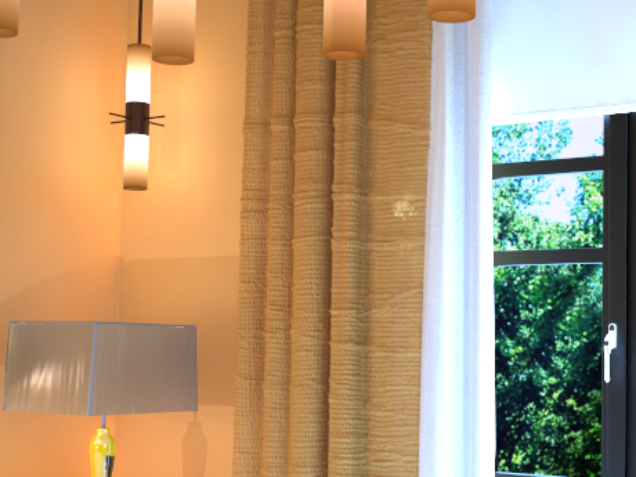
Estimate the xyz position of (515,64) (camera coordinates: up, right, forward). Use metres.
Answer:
(0.59, 0.67, 4.12)

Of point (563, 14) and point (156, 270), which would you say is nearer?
point (563, 14)

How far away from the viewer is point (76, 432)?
4667 mm

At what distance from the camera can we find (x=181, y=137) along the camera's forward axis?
15.5 feet

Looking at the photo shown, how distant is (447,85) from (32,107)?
1.61 m

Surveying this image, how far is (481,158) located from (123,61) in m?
1.76

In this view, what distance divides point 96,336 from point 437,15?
6.79 ft

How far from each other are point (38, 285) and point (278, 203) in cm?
102

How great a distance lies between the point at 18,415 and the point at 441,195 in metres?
1.76

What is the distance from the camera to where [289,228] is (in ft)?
13.6

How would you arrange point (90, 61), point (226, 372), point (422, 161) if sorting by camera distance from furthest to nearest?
point (90, 61) → point (226, 372) → point (422, 161)

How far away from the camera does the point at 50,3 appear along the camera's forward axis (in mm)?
4659

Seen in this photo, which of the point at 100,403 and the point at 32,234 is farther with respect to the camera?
the point at 32,234

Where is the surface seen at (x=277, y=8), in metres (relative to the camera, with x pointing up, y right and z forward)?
(0.78, -0.14, 4.21)

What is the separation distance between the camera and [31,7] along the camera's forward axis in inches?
180

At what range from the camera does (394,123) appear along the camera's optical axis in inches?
155

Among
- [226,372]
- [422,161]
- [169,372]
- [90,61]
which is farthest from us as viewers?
[90,61]

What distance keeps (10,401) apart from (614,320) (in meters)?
2.00

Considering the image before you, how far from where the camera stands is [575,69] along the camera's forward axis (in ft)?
13.1

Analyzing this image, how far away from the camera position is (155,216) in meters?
4.78

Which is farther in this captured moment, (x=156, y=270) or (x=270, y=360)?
(x=156, y=270)

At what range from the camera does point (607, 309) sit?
3874mm

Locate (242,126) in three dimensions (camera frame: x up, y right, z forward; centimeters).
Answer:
(41, -27, 455)
